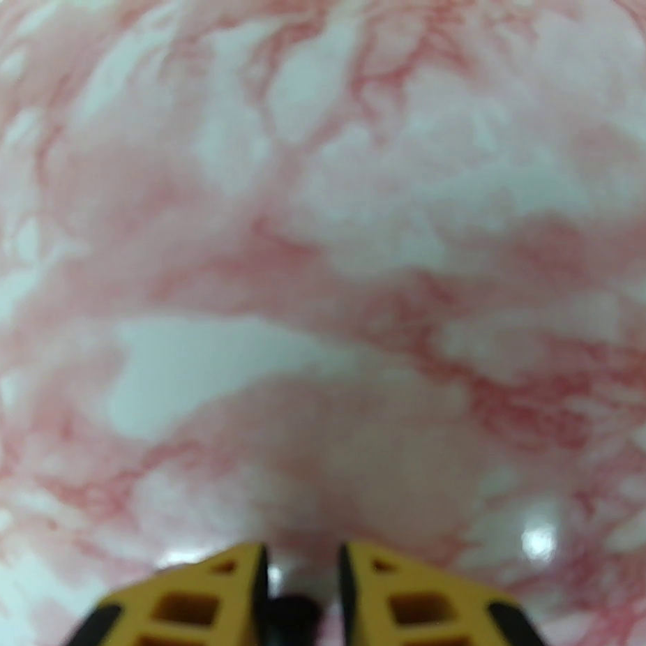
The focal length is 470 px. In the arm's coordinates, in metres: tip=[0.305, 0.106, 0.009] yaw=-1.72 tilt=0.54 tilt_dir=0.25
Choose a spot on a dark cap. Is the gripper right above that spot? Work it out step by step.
Dark cap: at (291, 642)
Where the gripper would land: (326, 549)
Error right in the image ≈ -0.006 m
Error up in the image ≈ -0.025 m
Image right, in the arm's axes = (cos(yaw), sin(yaw)) = (cos(-1.72), sin(-1.72)) = (-0.149, -0.989)
Image up, in the arm's axes = (-sin(yaw), cos(yaw)) = (0.989, -0.149)
Move = error right × image right + error up × image up = -0.006 × (-0.149, -0.989) + (-0.025) × (0.989, -0.149) = (-0.024, 0.010) m
Target = tip + move = (0.305, 0.106) + (-0.024, 0.010) = (0.281, 0.116) m
Length of the move = √((-0.024)² + 0.010²) = 0.026 m
Lined up (within 0.02 m)? 0.026 ≥ 0.02, so no
